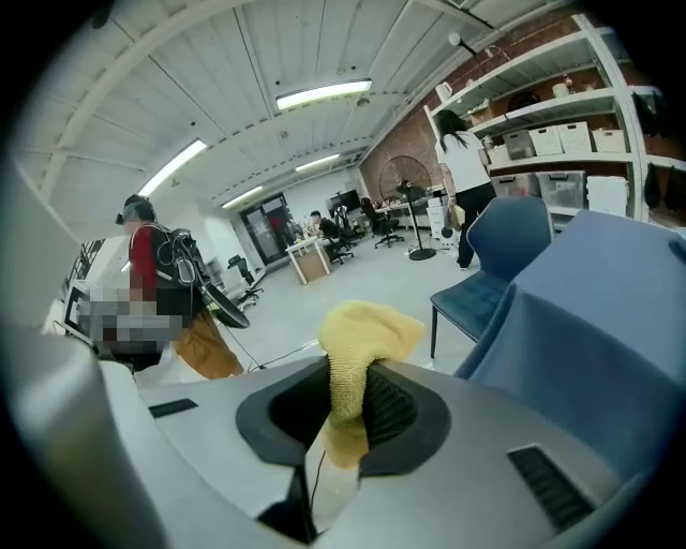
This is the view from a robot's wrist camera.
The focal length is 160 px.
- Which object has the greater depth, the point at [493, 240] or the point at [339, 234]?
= point at [339, 234]
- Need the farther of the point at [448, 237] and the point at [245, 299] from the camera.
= point at [245, 299]
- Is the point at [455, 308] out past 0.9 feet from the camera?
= yes
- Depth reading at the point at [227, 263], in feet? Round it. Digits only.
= 12
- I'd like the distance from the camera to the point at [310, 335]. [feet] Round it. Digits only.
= 5
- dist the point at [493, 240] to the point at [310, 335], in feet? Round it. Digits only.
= 6
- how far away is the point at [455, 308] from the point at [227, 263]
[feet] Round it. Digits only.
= 16
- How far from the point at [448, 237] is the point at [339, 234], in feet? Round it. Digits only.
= 7
